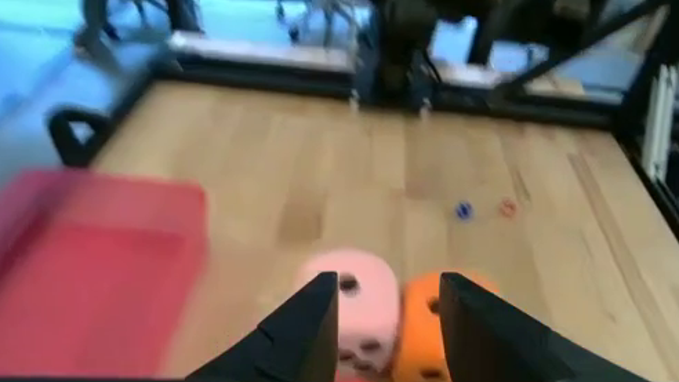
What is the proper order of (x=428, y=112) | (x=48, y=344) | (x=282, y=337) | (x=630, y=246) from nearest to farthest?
(x=282, y=337)
(x=48, y=344)
(x=630, y=246)
(x=428, y=112)

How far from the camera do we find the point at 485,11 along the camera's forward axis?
344mm

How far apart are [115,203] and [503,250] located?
432 mm

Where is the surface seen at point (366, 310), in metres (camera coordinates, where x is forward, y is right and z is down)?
(0.336, 0.020, 0.092)

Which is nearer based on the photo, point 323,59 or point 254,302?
point 254,302

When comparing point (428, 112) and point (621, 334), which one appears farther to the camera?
point (428, 112)

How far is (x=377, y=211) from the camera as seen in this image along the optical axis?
1.793 ft

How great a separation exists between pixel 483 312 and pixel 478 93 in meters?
0.73

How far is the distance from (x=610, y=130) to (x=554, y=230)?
284 millimetres

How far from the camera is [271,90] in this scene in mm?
752

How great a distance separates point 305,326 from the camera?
0.07 m

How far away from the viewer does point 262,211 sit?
20.88 inches

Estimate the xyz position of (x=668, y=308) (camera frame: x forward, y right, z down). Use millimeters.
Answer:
(458, 347, 124)

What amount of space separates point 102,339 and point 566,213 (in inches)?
21.55

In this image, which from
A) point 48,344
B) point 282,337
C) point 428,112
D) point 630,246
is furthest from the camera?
point 428,112

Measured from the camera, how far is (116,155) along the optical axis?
0.59m

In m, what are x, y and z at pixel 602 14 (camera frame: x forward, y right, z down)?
(0.321, 0.187, -0.126)

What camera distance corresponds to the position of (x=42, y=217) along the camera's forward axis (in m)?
0.48

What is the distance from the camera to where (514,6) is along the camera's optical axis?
1.080 ft

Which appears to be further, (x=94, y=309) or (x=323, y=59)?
(x=323, y=59)

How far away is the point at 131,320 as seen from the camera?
1.319 feet

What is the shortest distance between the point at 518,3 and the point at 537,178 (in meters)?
0.36

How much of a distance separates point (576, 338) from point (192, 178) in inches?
18.48
